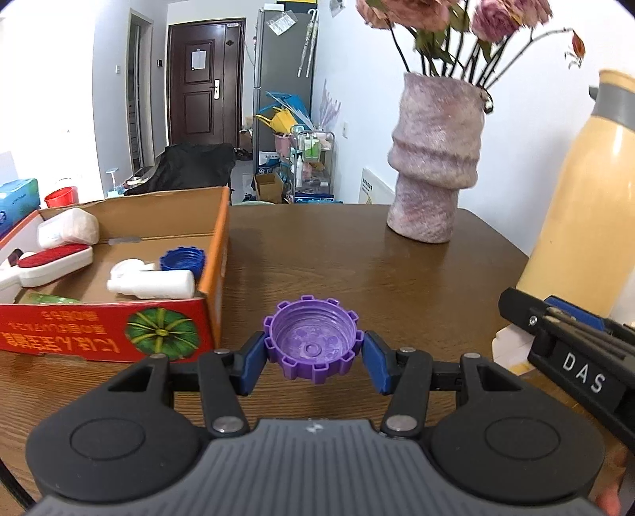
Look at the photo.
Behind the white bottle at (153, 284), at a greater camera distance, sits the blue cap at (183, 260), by 5 cm.
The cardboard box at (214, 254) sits 22 cm from the camera.
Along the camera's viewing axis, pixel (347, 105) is 154 cm out.
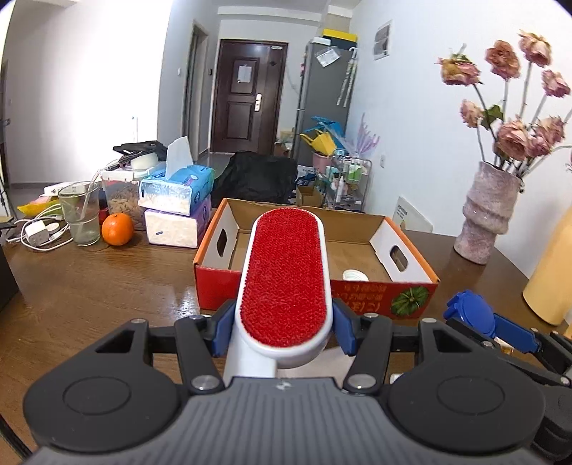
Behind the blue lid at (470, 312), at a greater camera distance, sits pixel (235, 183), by 156 cm.
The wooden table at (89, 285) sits 32 cm from the camera.
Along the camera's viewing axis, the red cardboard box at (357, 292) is 32 cm out.
